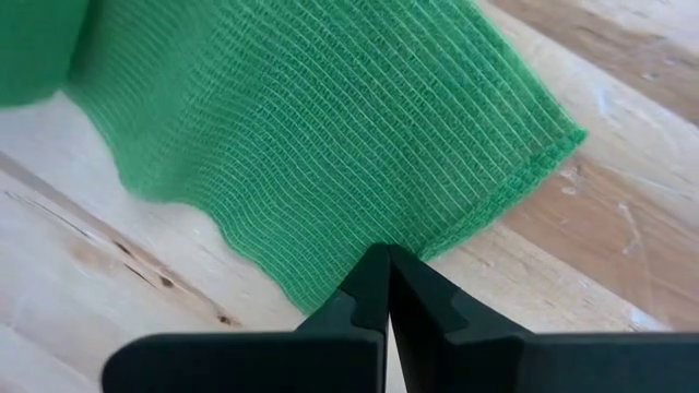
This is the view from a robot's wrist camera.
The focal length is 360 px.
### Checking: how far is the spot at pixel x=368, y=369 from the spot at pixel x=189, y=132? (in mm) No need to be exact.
Around 97 mm, point to point.

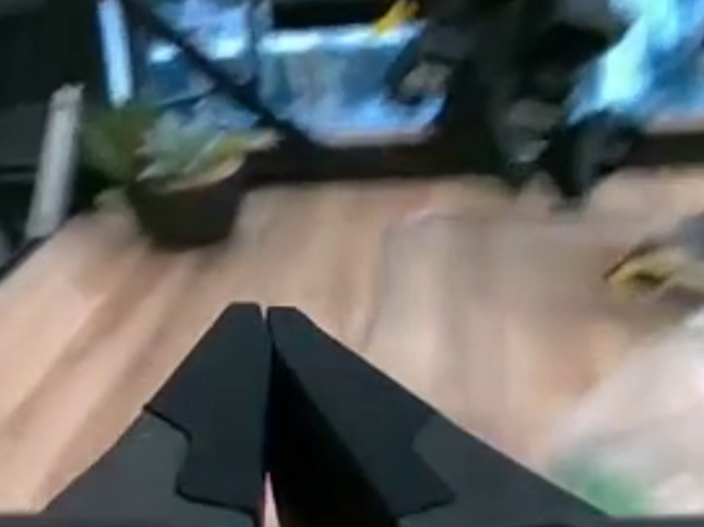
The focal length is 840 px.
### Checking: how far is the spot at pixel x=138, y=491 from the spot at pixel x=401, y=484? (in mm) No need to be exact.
Around 19 mm, point to point.

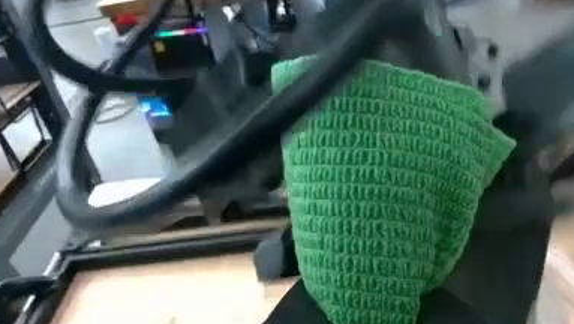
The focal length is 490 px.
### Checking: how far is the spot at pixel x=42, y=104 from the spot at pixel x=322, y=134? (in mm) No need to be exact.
Around 1783 mm, point to point.

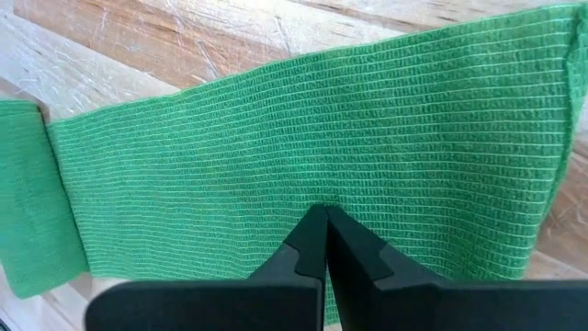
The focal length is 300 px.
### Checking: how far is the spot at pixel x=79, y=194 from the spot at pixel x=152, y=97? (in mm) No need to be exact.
Around 86 mm, point to point.

